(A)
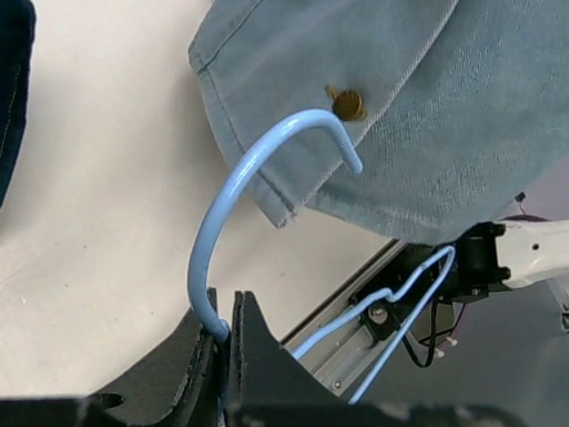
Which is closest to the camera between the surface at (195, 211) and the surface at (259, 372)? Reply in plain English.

the surface at (259, 372)

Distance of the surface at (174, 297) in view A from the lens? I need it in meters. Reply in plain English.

It's about 0.496m away.

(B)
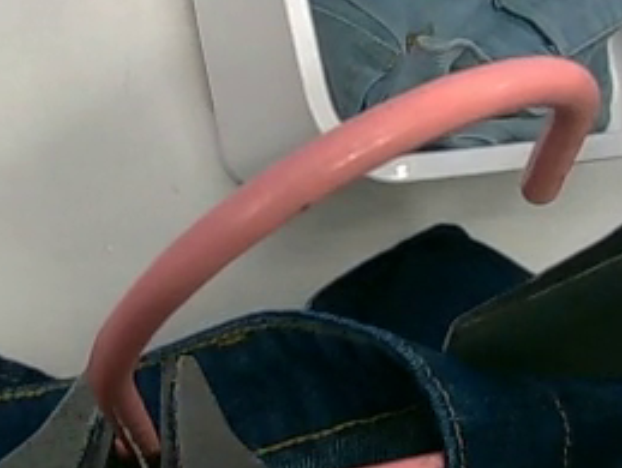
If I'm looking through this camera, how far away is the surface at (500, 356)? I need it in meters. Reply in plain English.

The camera is 0.219m from the surface at (500, 356).

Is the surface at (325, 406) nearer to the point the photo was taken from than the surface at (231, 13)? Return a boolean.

True

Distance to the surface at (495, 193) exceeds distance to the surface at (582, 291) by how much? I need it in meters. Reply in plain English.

Estimated 0.457m.

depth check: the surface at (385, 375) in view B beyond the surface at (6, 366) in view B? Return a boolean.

False

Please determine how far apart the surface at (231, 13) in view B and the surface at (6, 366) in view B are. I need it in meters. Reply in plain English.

Roughly 0.223m in a straight line.

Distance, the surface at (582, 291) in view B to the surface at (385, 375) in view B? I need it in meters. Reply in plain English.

Looks like 0.048m.

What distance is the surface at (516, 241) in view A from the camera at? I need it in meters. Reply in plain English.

The depth is 0.534m.

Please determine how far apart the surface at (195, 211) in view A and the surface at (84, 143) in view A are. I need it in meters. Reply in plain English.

They're about 0.130m apart.

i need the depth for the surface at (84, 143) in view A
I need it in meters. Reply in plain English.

Somewhere near 0.488m.

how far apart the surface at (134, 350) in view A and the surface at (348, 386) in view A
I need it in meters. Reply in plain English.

Close to 0.259m.

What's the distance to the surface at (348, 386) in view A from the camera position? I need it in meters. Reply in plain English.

Looks like 0.585m.

